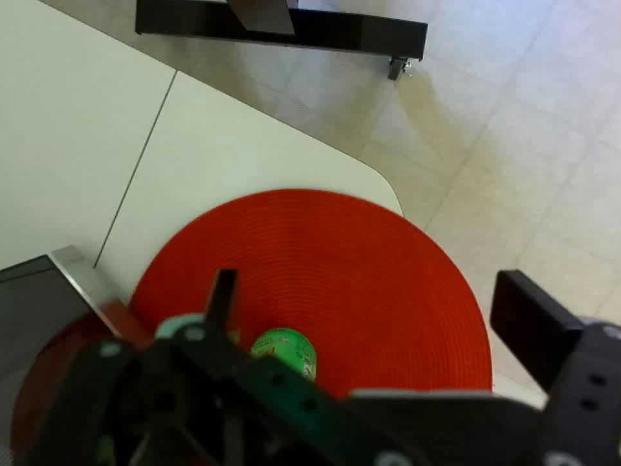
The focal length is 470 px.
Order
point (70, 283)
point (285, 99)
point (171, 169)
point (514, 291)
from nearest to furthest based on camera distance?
point (514, 291), point (70, 283), point (171, 169), point (285, 99)

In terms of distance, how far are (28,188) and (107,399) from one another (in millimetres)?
465

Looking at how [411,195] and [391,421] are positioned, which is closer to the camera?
[391,421]

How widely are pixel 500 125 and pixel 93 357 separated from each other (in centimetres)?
124.2

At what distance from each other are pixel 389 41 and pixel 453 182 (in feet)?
1.27

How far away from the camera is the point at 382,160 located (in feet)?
4.04

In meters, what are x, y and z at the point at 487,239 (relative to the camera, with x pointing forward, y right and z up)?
(1.244, 0.449, -0.016)

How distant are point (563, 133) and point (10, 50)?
3.825 feet

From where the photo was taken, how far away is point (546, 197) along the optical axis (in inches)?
47.87

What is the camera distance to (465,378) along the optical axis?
1.555 ft

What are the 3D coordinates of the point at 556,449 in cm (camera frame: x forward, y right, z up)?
(7.4, 3.7, -3.3)

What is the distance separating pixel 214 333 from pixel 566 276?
1.31 meters

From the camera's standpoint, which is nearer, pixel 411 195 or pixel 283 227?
pixel 283 227

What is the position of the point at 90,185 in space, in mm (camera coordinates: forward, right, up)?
(469, -223, 48)

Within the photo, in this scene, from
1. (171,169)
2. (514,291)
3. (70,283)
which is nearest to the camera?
(514,291)

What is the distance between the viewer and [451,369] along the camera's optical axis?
0.47 m

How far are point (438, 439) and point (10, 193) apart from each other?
51.8cm

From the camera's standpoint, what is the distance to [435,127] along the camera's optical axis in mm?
1210

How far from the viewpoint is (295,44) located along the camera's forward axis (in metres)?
1.07

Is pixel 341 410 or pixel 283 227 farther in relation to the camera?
pixel 283 227

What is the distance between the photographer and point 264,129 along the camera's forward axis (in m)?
0.45

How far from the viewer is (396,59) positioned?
3.801 ft

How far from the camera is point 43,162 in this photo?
46.7cm
